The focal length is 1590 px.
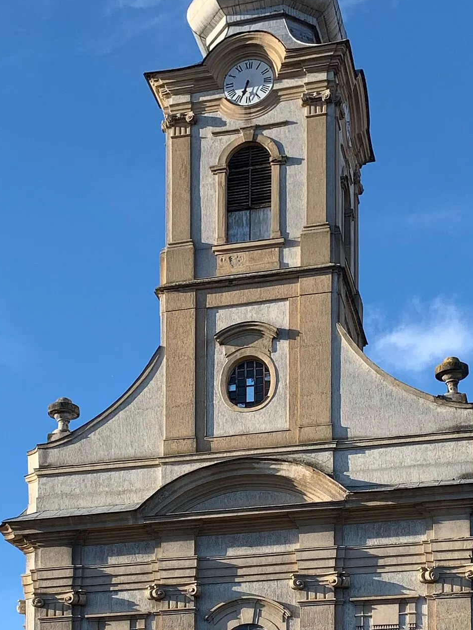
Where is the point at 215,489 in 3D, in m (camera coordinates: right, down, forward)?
(-0.62, 5.21, 47.33)

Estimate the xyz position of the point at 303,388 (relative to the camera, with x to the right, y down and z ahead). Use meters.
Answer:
(2.00, 2.20, 47.74)

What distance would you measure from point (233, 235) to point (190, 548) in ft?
33.3

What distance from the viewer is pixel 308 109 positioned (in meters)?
50.7

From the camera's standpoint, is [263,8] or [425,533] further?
[263,8]

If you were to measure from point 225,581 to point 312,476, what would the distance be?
410cm

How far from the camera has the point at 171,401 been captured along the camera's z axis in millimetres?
49024

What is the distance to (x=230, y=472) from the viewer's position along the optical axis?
4713 centimetres

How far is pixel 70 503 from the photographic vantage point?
161 ft

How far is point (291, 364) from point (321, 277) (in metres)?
2.83

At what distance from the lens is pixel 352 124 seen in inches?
2155

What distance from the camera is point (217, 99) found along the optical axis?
51908 millimetres

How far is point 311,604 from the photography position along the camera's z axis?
45.5 meters

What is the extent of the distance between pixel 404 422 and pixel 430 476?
1874mm

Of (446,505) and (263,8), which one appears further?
(263,8)

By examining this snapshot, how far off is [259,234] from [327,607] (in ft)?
39.8

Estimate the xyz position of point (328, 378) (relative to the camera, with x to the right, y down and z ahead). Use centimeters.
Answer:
(276, 191, 4760)

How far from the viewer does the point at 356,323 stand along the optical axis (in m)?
52.5

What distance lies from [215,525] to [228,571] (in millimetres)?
1399

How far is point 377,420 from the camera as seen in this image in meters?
46.8
